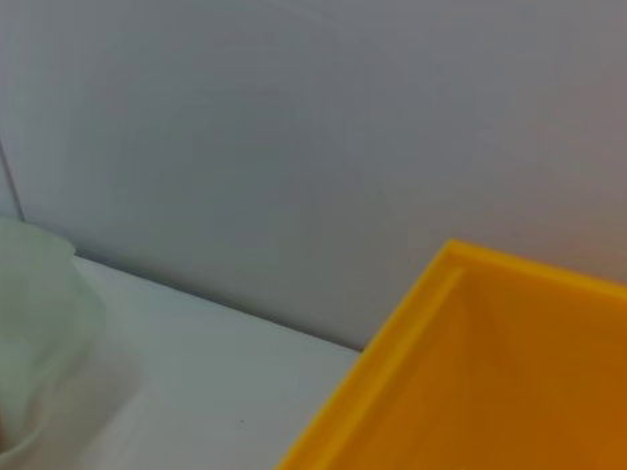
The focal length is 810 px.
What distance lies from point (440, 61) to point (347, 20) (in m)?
0.045

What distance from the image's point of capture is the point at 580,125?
34.0 cm

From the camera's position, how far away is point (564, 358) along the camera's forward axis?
1.041ft

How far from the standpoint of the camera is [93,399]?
0.424m

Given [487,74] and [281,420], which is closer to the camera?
[487,74]

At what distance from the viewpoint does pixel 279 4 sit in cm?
37.6

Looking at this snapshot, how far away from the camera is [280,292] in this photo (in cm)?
48.0

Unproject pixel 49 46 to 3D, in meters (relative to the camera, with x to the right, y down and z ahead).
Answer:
(-0.148, -0.106, 0.461)

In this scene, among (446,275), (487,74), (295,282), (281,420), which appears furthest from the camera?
(295,282)

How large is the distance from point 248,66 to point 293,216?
0.278 ft

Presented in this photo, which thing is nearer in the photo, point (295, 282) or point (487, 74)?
point (487, 74)

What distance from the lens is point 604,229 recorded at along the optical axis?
1.181ft

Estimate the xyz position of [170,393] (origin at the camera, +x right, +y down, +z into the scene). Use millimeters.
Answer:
(-76, 84, 425)

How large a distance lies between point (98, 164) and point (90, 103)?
1.65 inches

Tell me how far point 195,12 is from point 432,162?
0.136 meters

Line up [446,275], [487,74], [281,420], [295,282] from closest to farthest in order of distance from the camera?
[446,275] → [487,74] → [281,420] → [295,282]

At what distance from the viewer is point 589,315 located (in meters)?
0.303

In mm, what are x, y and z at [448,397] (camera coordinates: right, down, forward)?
(55, 66, 329)

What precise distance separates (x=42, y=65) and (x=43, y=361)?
0.171 m

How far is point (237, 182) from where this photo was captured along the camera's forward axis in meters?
0.448

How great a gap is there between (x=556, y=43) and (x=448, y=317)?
117mm

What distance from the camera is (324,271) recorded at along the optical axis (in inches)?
17.86

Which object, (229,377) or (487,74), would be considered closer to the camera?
(487,74)
